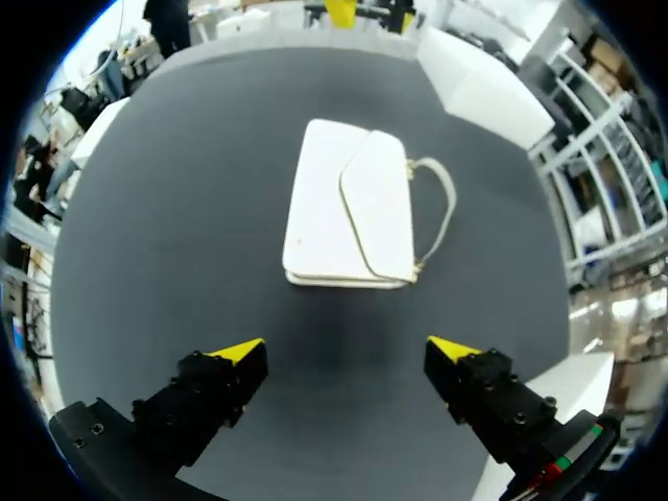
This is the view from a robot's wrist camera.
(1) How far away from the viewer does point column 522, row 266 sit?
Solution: ~0.312 m
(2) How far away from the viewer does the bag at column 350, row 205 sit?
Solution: ~0.216 m
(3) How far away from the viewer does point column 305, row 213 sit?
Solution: ~0.210 m
